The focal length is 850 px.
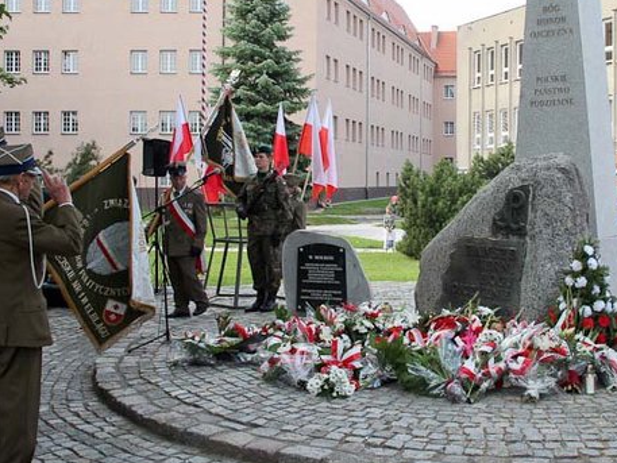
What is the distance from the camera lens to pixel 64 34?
54.9 m

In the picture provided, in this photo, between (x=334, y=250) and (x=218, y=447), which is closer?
(x=218, y=447)

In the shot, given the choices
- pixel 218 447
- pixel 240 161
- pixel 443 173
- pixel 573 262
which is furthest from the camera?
pixel 443 173

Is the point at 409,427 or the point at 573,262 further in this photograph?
the point at 573,262

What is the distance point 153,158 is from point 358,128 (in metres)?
55.1

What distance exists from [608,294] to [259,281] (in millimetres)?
5438

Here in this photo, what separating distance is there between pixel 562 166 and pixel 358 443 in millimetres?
3732

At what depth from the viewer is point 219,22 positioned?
54.3 meters

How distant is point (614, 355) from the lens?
682 cm

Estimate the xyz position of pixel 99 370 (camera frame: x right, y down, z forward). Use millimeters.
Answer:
(-1873, 1247, 7944)

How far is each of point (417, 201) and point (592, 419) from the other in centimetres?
1571

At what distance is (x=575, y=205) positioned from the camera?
7862 millimetres

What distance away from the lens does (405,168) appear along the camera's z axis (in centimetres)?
2258

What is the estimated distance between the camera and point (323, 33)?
182 feet

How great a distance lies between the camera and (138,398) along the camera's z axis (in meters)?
6.90

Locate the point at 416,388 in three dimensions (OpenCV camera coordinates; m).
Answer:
(0.86, 1.24, 6.76)

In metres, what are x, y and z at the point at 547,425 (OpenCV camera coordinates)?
(1.65, 1.34, 5.82)

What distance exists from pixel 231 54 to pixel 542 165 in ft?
103

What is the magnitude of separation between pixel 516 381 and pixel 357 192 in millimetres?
57420

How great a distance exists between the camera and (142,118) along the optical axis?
55.0 meters

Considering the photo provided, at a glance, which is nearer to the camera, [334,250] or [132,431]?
[132,431]

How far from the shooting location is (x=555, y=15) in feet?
28.7

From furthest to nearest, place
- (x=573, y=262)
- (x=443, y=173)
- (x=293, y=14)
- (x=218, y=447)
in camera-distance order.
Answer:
(x=293, y=14) → (x=443, y=173) → (x=573, y=262) → (x=218, y=447)
